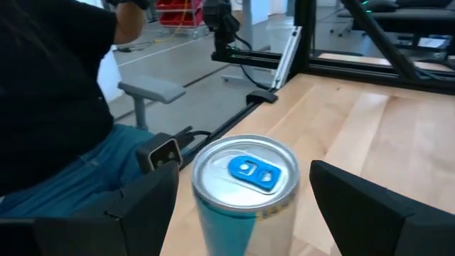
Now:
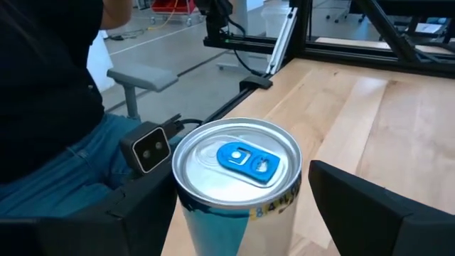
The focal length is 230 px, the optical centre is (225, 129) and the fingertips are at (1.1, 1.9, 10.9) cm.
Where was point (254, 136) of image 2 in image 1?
[260, 150]
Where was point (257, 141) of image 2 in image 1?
[262, 154]
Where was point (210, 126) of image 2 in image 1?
[221, 141]
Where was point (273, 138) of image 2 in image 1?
[276, 152]
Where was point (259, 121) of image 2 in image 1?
[264, 138]
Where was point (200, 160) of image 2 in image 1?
[213, 171]
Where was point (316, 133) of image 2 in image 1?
[319, 146]
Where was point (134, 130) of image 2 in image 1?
[149, 141]
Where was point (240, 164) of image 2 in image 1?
[248, 175]
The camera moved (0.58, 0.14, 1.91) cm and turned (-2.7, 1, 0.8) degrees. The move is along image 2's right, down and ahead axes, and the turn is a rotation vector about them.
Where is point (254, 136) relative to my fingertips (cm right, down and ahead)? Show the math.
Match in image 1: (260, 150)
Lens distortion: small
Corrected for the turn = (260, 150) rotated by (2.7, -1, -0.8) degrees = (256, 139)
Shift in y = 139 - 136 = 3 px, too small to triangulate
Depth: about 10.4 cm
Right of the camera = (x - centre x) * depth / focal length = (254 - 225) * 10.4 / 230 = 1.3 cm
Down from the camera = (y - centre y) * depth / focal length = (136 - 129) * 10.4 / 230 = 0.3 cm
Offset = (right, down, depth) - fingertips = (1.3, 0.3, 10.4) - (1.1, 1.9, 10.9) = (0.2, -1.6, -0.5) cm
Between the fingers? maybe
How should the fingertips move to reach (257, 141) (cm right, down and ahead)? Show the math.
Match in image 1: (262, 154)
Lens distortion: small
Corrected for the turn = (262, 154) rotated by (2.7, -1, -0.8) degrees = (258, 143)
Shift in y = 143 - 141 = 2 px, too small to triangulate
Depth: about 10.2 cm
Right of the camera = (x - centre x) * depth / focal length = (257 - 225) * 10.2 / 230 = 1.4 cm
Down from the camera = (y - centre y) * depth / focal length = (141 - 129) * 10.2 / 230 = 0.5 cm
Offset = (right, down, depth) - fingertips = (1.4, 0.5, 10.2) - (1.1, 1.9, 10.9) = (0.3, -1.4, -0.7) cm
Between the fingers? maybe
